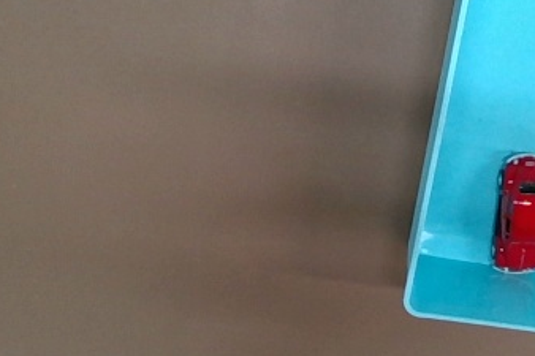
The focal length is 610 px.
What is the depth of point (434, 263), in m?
0.577
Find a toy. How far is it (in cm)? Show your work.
Pixel: (524, 179)
Endpoints: (517, 270), (528, 154)
Apparent size = √((528 - 517)² + (270 - 154)²) = 117 px
Real size ≈ 10.8 cm
Distance from the camera = focal length · real size / apparent size = 610 · 10.8 / 117 = 56.3 cm
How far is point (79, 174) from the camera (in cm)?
56.7
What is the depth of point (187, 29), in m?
0.526
